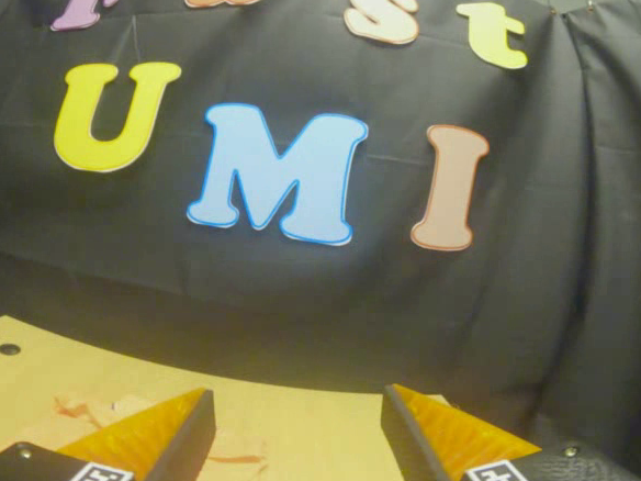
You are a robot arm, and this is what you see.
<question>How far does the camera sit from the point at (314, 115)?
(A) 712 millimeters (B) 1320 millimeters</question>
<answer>A</answer>
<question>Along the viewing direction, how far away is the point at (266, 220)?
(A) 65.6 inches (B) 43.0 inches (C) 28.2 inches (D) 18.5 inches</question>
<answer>C</answer>
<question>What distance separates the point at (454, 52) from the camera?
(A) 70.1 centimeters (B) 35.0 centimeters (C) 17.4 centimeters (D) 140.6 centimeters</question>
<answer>A</answer>
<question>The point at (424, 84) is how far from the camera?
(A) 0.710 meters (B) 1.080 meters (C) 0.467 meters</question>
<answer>A</answer>
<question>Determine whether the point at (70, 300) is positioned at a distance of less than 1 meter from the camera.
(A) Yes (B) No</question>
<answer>A</answer>
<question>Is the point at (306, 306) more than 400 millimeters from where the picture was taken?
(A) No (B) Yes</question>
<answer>B</answer>
